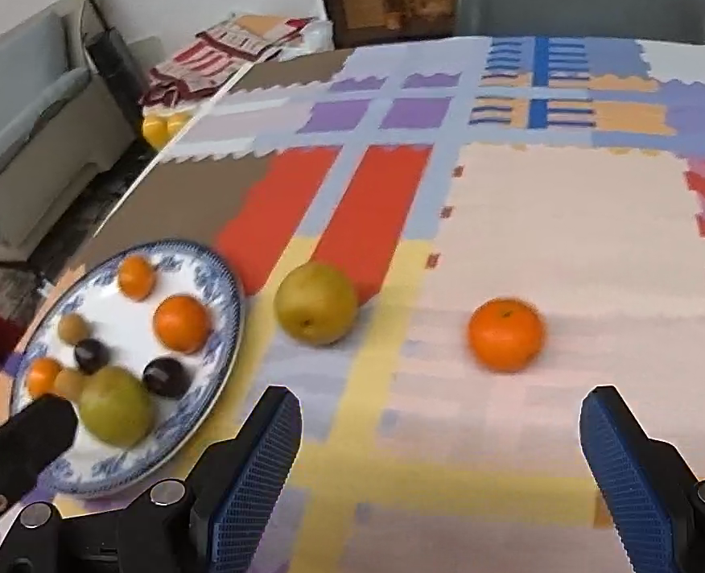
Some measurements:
pixel of the blue-and-white plate	(228, 296)
range to the loose orange at (506, 335)	24cm
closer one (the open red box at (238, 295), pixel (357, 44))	open red box not found
loose pear position in the image	(317, 304)
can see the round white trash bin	false
